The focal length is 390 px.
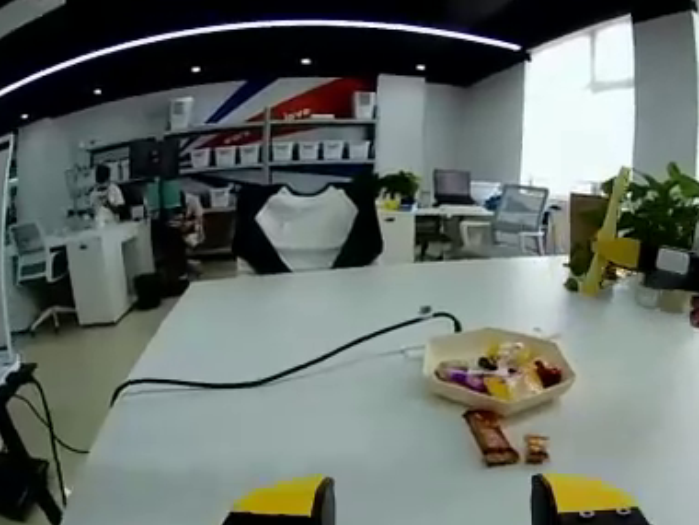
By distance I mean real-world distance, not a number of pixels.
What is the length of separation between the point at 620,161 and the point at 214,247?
14.920 ft

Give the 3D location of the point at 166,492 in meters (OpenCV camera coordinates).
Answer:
(-0.193, 0.210, 0.300)

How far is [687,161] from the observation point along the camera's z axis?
1.788 m

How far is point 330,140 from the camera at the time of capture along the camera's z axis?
4.857 m

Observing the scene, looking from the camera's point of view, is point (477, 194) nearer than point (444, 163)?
Yes

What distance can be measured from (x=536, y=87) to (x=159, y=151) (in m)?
3.921

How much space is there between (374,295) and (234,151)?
14.534 feet

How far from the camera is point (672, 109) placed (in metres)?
1.852

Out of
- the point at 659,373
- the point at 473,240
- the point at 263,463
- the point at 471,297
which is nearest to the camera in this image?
the point at 263,463

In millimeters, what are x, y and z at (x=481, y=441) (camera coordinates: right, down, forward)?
(130, 183, 348)

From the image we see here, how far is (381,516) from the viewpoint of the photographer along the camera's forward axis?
274 mm

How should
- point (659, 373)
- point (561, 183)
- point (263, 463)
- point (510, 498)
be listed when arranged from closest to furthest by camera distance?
point (510, 498) → point (263, 463) → point (659, 373) → point (561, 183)

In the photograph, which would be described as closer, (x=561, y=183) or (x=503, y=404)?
(x=503, y=404)

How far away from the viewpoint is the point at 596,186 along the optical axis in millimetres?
2816

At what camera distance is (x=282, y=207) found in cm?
121.3

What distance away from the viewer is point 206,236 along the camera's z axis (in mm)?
4744

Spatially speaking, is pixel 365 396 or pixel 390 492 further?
pixel 365 396

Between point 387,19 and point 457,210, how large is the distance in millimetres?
1997

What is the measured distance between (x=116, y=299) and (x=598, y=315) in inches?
133.71

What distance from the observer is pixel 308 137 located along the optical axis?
4873 mm

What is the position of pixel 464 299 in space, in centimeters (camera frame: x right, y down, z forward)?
(25.5, 8.1, 83.1)

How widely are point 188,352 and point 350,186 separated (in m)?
0.814

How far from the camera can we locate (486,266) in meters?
1.133
